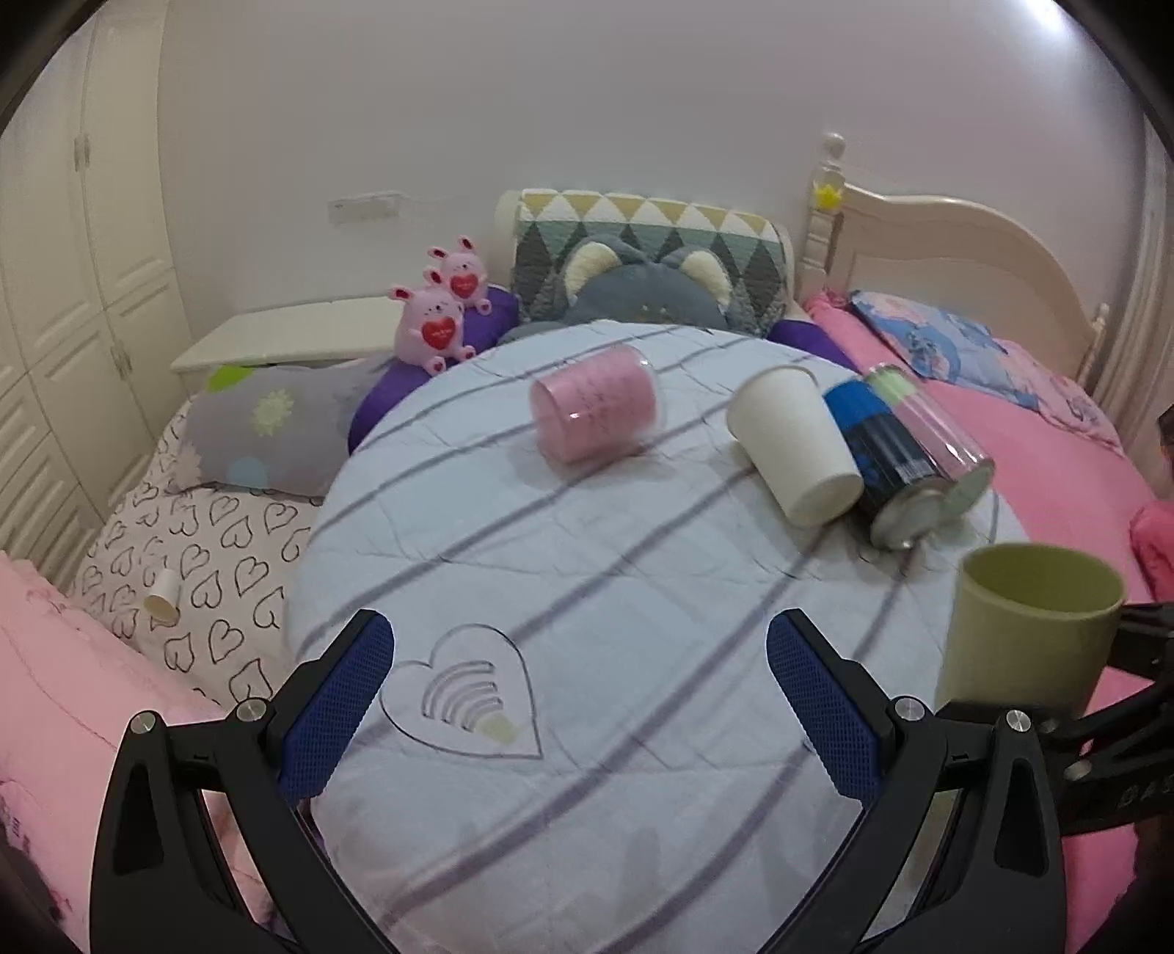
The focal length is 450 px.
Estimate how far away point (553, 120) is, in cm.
87.4
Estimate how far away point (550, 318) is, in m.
0.96
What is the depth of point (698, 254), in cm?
87.8
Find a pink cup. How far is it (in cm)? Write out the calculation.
Location: (596, 405)
Opposite edges: (585, 358), (607, 452)
Apparent size = √((607 − 585)² + (452 − 358)²) = 97 px
Physical size ≈ 5.9 cm
Depth = focal length × physical size ÷ apparent size = 450 × 5.9 ÷ 97 = 27.4 cm
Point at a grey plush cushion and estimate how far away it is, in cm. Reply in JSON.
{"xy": [266, 428], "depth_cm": 80.6}
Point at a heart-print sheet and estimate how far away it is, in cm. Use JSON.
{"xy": [577, 763], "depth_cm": 14.9}
